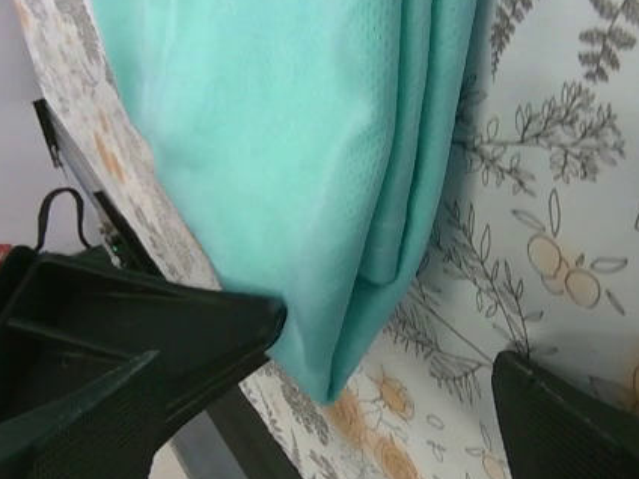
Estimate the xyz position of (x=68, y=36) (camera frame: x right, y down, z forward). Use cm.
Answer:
(-19.3, -15.5, 47.2)

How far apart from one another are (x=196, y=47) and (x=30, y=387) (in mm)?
111

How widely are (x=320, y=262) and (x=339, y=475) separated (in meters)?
0.186

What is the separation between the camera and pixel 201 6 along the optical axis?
173 mm

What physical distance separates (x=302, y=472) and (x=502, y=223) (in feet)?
0.837

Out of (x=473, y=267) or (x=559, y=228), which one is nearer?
(x=559, y=228)

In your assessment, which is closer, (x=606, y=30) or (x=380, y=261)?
(x=606, y=30)

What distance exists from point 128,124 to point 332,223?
30.4cm

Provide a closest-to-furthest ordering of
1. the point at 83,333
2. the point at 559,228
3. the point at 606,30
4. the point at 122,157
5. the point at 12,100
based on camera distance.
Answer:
1. the point at 606,30
2. the point at 559,228
3. the point at 83,333
4. the point at 122,157
5. the point at 12,100

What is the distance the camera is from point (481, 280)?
145 mm

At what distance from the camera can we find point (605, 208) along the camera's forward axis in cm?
10.8

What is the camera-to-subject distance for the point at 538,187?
0.120m

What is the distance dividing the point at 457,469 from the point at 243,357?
0.270ft

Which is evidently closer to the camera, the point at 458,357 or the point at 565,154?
the point at 565,154

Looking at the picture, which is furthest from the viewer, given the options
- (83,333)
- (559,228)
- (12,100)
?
(12,100)

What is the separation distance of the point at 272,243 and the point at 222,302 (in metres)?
0.022

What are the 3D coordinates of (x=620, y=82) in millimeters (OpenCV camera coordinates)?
(50, -26, 98)

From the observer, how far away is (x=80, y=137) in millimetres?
590

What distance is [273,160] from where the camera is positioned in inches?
6.15

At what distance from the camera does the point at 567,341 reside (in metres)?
0.127

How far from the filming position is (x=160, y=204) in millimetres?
404

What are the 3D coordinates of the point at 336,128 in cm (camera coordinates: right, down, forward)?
(0.4, -2.4, 12.9)

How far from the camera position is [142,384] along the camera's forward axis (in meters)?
0.127
